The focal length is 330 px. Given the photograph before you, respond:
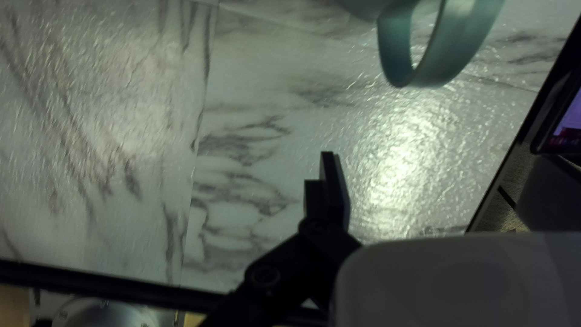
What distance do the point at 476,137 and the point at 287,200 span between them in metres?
0.202

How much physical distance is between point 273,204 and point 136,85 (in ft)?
0.574

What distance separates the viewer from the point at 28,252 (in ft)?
1.198

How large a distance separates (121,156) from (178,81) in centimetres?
9.8

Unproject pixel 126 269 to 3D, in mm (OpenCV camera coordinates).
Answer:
(-193, 115, 380)

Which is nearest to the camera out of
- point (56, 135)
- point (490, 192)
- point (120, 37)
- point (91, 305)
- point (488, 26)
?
point (488, 26)

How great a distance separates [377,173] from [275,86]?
0.450 feet

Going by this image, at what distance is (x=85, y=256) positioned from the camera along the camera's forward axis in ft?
1.215

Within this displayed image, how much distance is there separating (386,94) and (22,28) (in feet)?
1.062

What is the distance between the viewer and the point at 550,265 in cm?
7.0

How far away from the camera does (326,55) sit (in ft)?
0.959

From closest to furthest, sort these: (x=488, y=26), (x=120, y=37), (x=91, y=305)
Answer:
(x=488, y=26) < (x=120, y=37) < (x=91, y=305)

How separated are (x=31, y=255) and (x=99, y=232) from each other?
0.088 meters

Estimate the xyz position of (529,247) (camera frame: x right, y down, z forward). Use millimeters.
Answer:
(54, 17, 75)

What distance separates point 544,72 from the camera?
301 mm

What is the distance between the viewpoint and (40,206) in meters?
0.343

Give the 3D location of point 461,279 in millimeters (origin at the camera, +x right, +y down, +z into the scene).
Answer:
(35, 22, 67)

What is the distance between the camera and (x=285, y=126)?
0.317 m

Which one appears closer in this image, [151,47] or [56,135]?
[151,47]

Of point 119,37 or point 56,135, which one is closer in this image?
point 119,37

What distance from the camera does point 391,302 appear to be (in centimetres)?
6.4

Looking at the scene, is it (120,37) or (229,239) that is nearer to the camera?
(120,37)

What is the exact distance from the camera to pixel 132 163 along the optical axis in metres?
0.327
